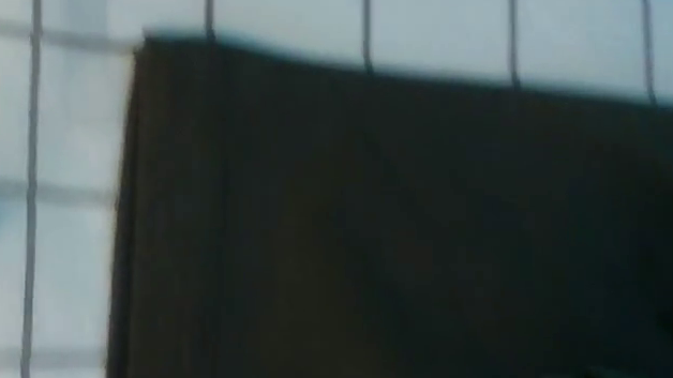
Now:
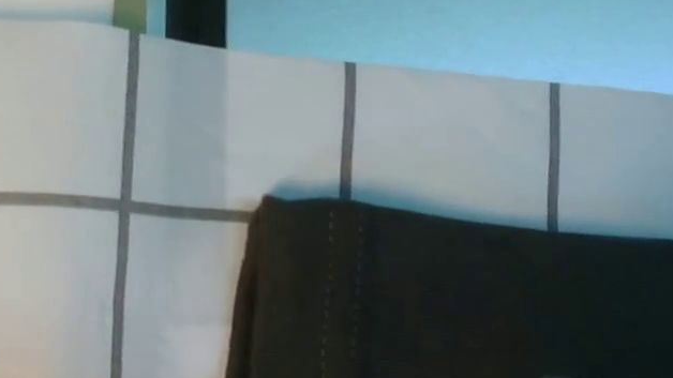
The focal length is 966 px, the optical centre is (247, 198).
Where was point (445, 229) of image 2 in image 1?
[283, 62]
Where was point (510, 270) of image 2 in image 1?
[333, 94]
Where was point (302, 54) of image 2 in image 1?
out of view
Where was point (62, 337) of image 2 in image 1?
out of view
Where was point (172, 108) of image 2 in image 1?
out of view
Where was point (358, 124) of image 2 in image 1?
out of view
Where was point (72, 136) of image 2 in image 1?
out of view
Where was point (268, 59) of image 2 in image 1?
out of view
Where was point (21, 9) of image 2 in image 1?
out of view
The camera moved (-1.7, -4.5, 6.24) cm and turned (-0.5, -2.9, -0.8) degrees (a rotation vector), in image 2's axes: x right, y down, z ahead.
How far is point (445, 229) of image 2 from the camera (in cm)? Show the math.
Match in image 1: (283, 62)
Lens distortion: small
With the camera's turn undone = (283, 62) rotated by (0.5, 2.9, 0.8) degrees = (334, 54)
Shift in y = 54 − 229 = -175 px
Pixels from centre = 54 − 198 = -144 px
Depth = (focal length × move down − pixels from centre × move ahead) / shift = (966 × (-4.5) − (-144) × 6.24) / (-175) = (-4347 − (-898.56)) / (-175) = -3448.44 / (-175) = 19.7 cm
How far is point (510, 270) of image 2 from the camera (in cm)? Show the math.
Match in image 1: (333, 94)
Lens distortion: small
With the camera's turn undone = (333, 94) rotated by (0.5, 2.9, 0.8) degrees = (384, 86)
Shift in y = 86 − 270 = -184 px
Pixels from centre = 86 − 198 = -112 px
Depth = (focal length × move down − pixels from centre × move ahead) / shift = (966 × (-4.5) − (-112) × 6.24) / (-184) = (-4347 − (-698.88)) / (-184) = -3648.12 / (-184) = 19.8 cm
